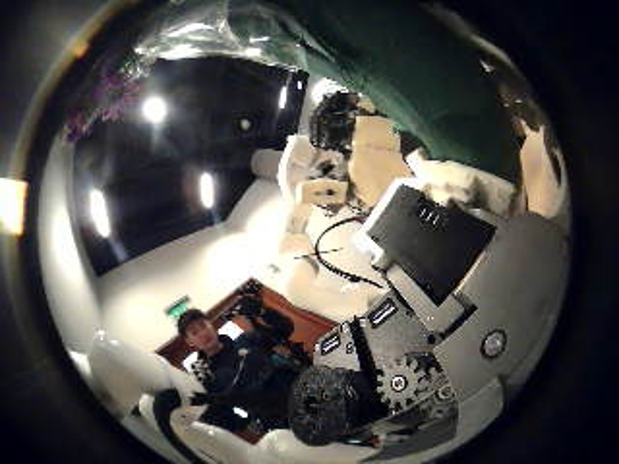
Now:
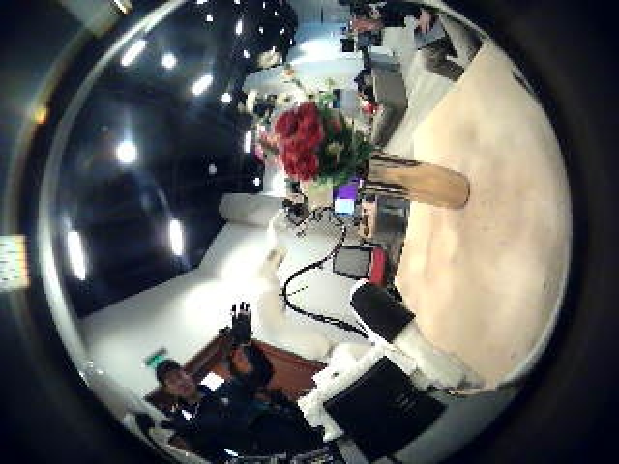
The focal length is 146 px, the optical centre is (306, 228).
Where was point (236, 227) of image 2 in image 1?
[268, 182]
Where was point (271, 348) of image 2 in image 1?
[294, 306]
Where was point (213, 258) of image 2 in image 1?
[243, 211]
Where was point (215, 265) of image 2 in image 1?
[244, 219]
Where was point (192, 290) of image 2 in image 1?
[219, 244]
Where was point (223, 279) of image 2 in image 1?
[251, 233]
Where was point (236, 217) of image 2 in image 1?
[268, 173]
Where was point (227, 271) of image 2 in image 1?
[255, 225]
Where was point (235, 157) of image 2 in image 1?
[269, 112]
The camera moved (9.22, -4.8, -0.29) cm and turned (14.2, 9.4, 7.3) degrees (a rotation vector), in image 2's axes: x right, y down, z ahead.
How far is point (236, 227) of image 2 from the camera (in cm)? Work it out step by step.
Match in image 1: (268, 182)
Lens distortion: small
Without the rotation = (268, 182) rotated by (-14.2, -9.4, -7.3) degrees = (240, 225)
Disparity in x = 240 − 236 = 4 px, too small to triangulate
Depth by eye ≈ 272.9 cm
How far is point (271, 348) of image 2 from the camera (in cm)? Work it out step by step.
Match in image 1: (294, 306)
Lens distortion: too large to triangulate
Depth by eye ≈ 134.9 cm
